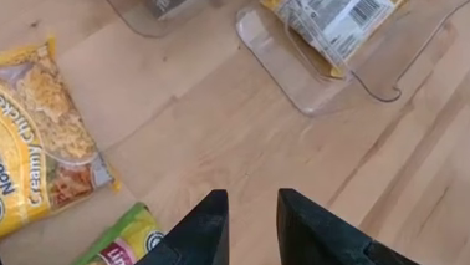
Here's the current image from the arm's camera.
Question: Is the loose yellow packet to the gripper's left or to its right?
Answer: left

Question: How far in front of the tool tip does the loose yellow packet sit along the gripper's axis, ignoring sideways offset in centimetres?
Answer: 17.1

